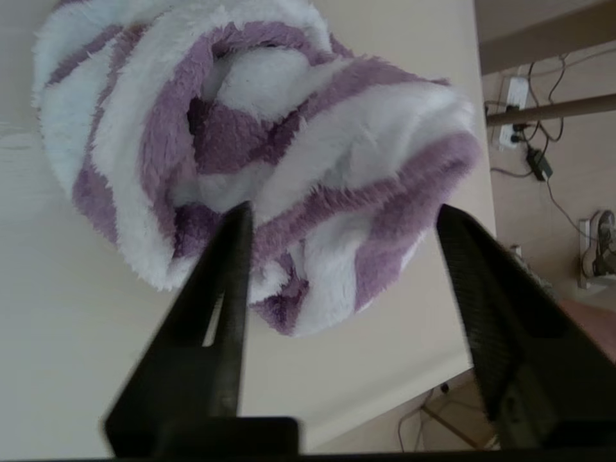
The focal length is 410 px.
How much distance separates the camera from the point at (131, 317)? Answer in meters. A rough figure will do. 0.20 m, roughly.
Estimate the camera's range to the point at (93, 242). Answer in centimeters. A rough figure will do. It's roughly 19 cm from the lens.
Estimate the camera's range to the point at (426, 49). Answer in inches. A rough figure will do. That's 10 in.
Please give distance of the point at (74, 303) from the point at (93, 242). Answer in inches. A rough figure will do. Roughly 1 in in a straight line.
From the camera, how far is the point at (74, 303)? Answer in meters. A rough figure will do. Maybe 0.19 m.
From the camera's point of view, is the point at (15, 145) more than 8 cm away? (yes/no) Yes
